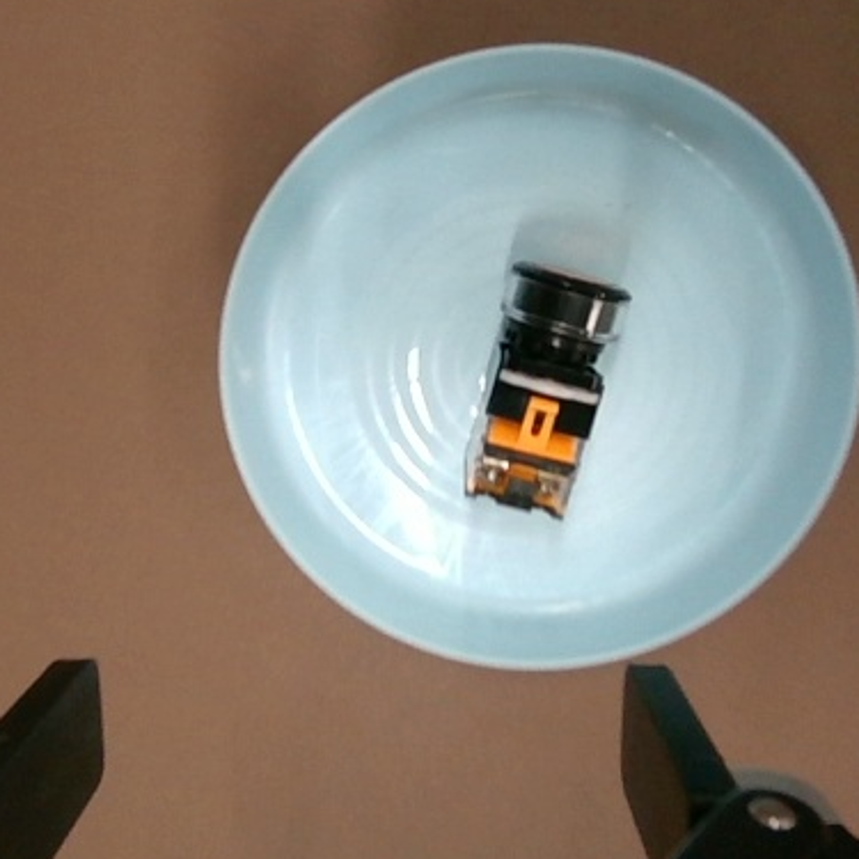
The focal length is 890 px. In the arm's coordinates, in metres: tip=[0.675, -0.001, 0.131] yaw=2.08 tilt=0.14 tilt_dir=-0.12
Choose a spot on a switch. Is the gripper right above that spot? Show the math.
Switch: at (546, 392)
Where the gripper would land: (419, 496)
Gap right in the picture ~ 0.038 m
Gap up in the picture ~ 0.041 m
Picture right, in the arm's axes = (cos(yaw), sin(yaw)) = (cos(2.08), sin(2.08)) = (-0.487, 0.873)
Picture up, in the arm's axes = (-sin(yaw), cos(yaw)) = (-0.873, -0.487)
Move = gap right * picture right + gap up * picture up = 0.038 * (-0.487, 0.873) + 0.041 * (-0.873, -0.487) = (-0.054, 0.013) m
Goal = tip + move = (0.675, -0.001) + (-0.054, 0.013) = (0.621, 0.012) m
Length of the move = sqrt((-0.054)**2 + 0.013**2) = 0.056 m
Lined up (within 0.02 m)? 0.056 >= 0.02, so no
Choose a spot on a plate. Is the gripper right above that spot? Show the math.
Plate: at (344, 484)
Where the gripper would land: (419, 496)
Gap right in the picture ~ -0.023 m
Gap up in the picture ~ 0.005 m
Picture right, in the arm's axes = (cos(yaw), sin(yaw)) = (cos(2.08), sin(2.08)) = (-0.487, 0.873)
Picture up, in the arm's axes = (-sin(yaw), cos(yaw)) = (-0.873, -0.487)
Move = gap right * picture right + gap up * picture up = -0.023 * (-0.487, 0.873) + 0.005 * (-0.873, -0.487) = (0.007, -0.023) m
Goal = tip + move = (0.675, -0.001) + (0.007, -0.023) = (0.682, -0.024) m
Length of the move = sqrt(0.007**2 + (-0.023)**2) = 0.024 m
Lined up (within 0.02 m)? 0.024 >= 0.02, so no
